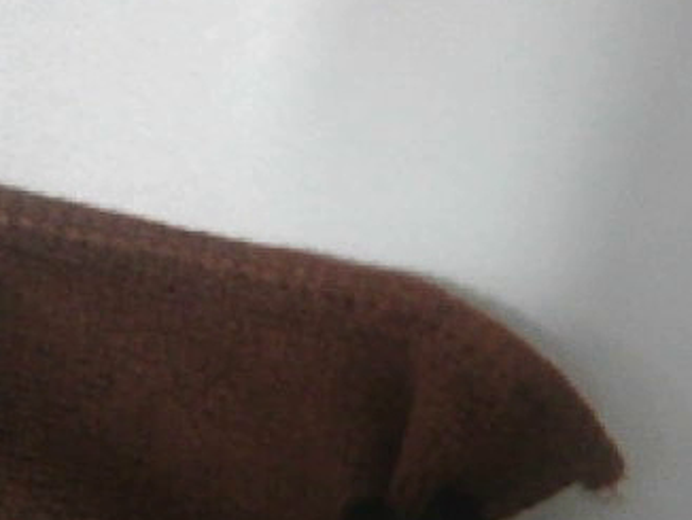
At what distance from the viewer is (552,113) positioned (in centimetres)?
11.3

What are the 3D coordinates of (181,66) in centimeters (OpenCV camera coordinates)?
(-1.7, -2.0, 11.3)

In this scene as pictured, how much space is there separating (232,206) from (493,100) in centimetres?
3.0

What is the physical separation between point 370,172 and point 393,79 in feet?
0.03

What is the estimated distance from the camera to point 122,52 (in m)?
0.11

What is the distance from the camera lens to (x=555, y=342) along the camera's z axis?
0.12 meters

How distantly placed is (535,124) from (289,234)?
0.03m

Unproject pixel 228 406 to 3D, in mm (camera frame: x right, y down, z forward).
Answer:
(-14, 17, 125)

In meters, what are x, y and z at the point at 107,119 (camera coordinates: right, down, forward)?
(-0.025, -0.015, 0.113)

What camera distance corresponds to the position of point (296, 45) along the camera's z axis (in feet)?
0.37

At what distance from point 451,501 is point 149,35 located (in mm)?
59

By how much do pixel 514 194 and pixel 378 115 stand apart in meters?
0.02

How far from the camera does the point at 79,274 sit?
124mm

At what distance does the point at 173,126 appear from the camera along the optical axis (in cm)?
11.3

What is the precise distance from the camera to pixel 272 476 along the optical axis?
0.12 meters

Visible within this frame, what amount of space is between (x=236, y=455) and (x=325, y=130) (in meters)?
0.04

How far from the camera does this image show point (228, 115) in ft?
0.37

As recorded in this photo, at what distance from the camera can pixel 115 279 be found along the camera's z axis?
0.12 meters
